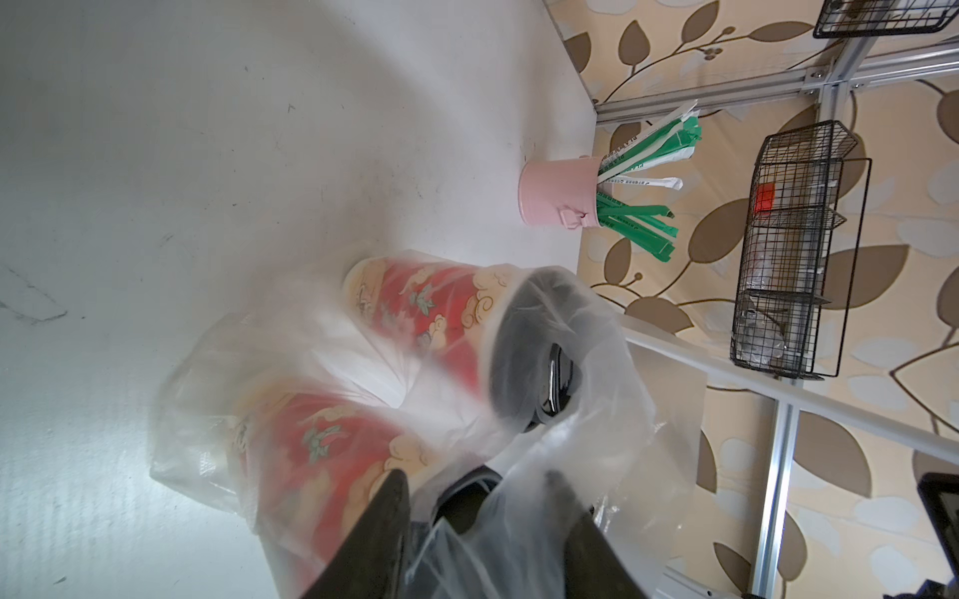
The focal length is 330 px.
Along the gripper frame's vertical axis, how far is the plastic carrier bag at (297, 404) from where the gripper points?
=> down by 1.6 inches
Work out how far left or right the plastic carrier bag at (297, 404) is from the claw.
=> left by 3.8 inches
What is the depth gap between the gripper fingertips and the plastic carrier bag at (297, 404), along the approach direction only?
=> 2.9 inches
